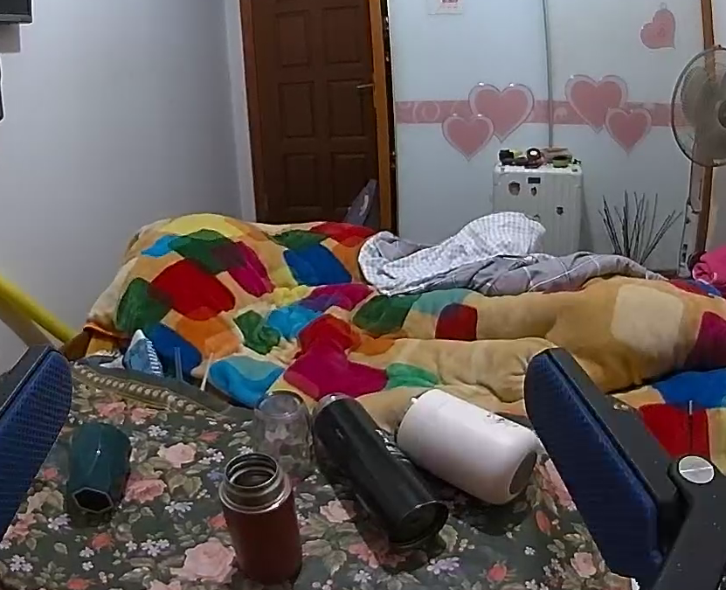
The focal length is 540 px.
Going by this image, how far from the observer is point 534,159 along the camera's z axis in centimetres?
203.6

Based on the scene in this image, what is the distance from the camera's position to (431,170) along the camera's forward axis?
7.773 feet

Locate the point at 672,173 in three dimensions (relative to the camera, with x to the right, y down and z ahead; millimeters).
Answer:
(1405, -473, 2098)

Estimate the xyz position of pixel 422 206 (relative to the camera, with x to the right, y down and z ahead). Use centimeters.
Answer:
(27.3, -39.5, 243.5)

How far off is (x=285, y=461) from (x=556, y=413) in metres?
0.487

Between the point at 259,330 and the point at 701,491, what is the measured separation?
1.048 metres

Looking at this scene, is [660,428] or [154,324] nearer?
[660,428]

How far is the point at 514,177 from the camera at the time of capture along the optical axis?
1.981m

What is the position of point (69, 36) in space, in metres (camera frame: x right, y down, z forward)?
(-1.076, -0.931, 1.611)

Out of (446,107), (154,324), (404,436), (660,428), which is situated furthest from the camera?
(446,107)

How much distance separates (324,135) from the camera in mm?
3012

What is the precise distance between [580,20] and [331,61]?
1441 millimetres

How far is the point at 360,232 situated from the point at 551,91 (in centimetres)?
126.4

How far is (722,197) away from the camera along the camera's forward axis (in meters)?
1.959

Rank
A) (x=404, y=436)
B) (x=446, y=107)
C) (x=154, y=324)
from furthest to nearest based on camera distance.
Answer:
(x=446, y=107)
(x=154, y=324)
(x=404, y=436)

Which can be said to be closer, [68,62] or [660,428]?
[660,428]

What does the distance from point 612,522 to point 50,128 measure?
1986 mm

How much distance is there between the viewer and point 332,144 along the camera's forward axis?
119.04 inches

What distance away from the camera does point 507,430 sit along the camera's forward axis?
501mm

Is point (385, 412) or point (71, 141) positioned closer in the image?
point (385, 412)

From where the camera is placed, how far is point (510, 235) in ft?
4.024

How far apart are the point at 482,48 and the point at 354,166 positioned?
113.5 centimetres

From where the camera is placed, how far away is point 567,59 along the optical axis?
2.048 meters
